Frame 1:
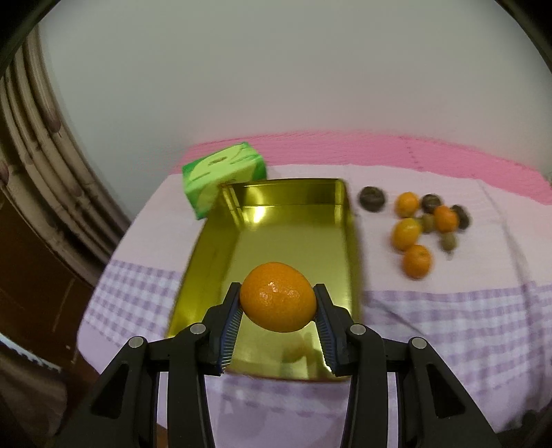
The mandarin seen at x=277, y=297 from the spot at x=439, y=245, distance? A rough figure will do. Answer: Roughly 257 mm.
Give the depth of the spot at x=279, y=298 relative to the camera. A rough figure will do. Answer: Roughly 96 mm.
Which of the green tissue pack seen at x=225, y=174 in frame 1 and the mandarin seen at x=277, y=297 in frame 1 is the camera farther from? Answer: The green tissue pack.
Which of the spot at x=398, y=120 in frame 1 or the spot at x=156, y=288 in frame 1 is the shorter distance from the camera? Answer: The spot at x=156, y=288 in frame 1.
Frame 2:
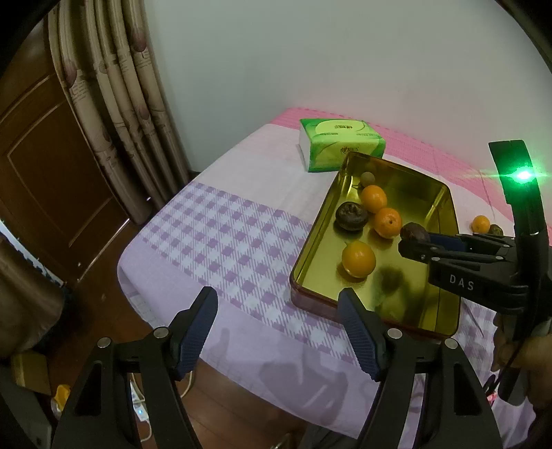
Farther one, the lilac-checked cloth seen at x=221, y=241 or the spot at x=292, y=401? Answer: The lilac-checked cloth seen at x=221, y=241.
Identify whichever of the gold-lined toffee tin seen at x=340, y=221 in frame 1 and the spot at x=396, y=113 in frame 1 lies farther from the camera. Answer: The spot at x=396, y=113 in frame 1.
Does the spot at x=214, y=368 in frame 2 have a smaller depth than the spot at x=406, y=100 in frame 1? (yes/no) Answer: Yes.
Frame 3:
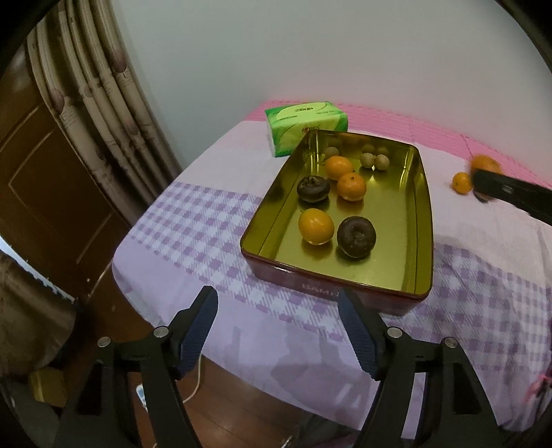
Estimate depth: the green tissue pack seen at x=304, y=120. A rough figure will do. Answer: Roughly 309 mm.
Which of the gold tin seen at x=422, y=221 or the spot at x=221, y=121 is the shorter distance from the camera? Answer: The gold tin seen at x=422, y=221.
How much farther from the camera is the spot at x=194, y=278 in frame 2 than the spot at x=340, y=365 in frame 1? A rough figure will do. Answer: 178 mm.
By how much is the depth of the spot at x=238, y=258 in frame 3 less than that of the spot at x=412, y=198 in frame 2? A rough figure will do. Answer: 52 mm.
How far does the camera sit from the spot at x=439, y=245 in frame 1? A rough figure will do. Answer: Roughly 227 mm.
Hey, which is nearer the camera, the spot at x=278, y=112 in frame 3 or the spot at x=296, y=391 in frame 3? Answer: The spot at x=296, y=391 in frame 3.
